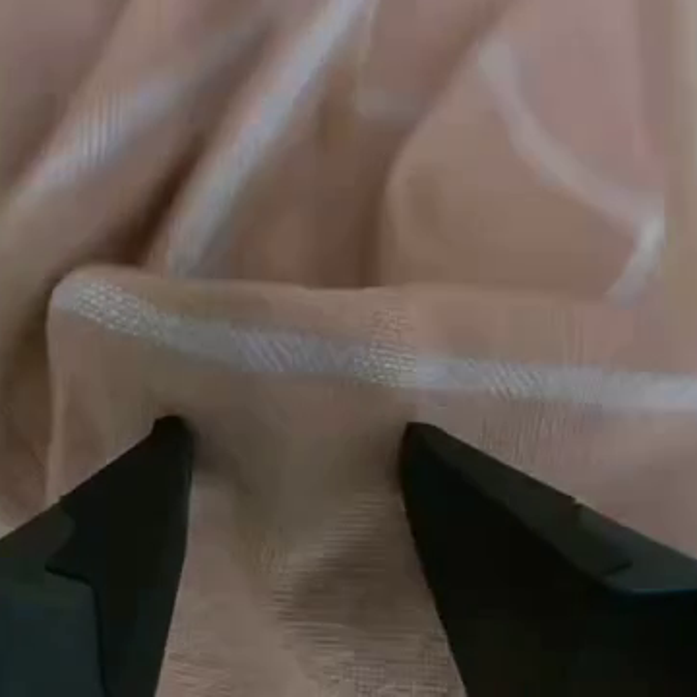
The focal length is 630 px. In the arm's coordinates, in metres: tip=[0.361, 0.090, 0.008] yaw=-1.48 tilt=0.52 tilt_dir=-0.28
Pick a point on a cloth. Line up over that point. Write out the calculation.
Cloth: pixel (341, 231)
Where the gripper would land: (318, 456)
Offset right in the picture ≈ 0.016 m
Offset up in the picture ≈ 0.052 m
Picture right, in the arm's axes = (cos(yaw), sin(yaw)) = (cos(-1.48), sin(-1.48)) = (0.091, -0.996)
Picture up, in the arm's axes = (-sin(yaw), cos(yaw)) = (0.996, 0.091)
Move = offset right × picture right + offset up × picture up = 0.016 × (0.091, -0.996) + 0.052 × (0.996, 0.091) = (0.053, -0.011) m
Goal = tip + move = (0.361, 0.090) + (0.053, -0.011) = (0.414, 0.079) m
Length of the move = √(0.053² + (-0.011)²) = 0.054 m
Lined up before the move (within 0.02 m)? 0.054 ≥ 0.02, so no
